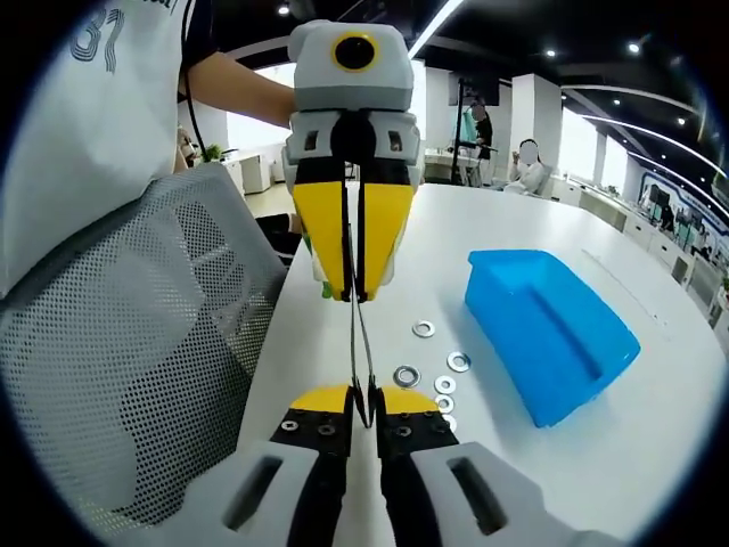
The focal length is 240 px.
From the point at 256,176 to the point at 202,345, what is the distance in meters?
4.102

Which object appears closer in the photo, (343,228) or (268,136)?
(343,228)

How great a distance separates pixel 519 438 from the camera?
11.1 cm

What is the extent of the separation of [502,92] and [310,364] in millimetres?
4931

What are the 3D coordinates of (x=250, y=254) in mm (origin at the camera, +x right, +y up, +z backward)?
(-130, 27, -247)

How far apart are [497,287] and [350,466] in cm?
16.5

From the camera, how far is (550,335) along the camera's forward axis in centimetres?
18.3

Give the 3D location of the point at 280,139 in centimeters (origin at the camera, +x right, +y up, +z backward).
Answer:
(-155.9, 254.0, -366.9)

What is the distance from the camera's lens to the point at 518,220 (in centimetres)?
47.0

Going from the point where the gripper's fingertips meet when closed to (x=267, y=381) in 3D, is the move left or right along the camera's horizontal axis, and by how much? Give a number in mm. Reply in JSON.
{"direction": "left", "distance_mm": 77}

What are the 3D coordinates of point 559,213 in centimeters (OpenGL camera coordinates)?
(64.3, 21.7, -58.8)

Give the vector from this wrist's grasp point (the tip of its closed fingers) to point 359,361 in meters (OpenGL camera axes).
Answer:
(-0.009, -0.001, -0.049)

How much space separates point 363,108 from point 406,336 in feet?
0.581

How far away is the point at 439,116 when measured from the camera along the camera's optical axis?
10.736 ft

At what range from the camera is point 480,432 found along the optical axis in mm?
121

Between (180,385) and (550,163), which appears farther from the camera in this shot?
(550,163)

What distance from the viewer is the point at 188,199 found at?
181 mm

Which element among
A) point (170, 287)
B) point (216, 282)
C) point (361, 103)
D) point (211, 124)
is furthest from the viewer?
point (211, 124)

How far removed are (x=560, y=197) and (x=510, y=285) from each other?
3459 mm

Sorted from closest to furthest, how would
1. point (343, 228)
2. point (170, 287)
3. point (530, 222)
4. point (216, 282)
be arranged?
1. point (343, 228)
2. point (170, 287)
3. point (216, 282)
4. point (530, 222)

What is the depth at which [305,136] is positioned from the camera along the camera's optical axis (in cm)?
11.5

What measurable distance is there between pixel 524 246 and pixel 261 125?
15.501ft

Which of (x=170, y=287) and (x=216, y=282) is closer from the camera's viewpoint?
(x=170, y=287)

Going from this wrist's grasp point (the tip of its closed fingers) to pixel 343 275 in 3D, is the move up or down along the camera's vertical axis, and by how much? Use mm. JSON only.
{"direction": "up", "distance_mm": 63}

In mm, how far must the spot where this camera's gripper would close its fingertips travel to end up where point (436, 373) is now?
63

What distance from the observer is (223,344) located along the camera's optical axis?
0.613 ft

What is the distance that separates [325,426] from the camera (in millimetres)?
72
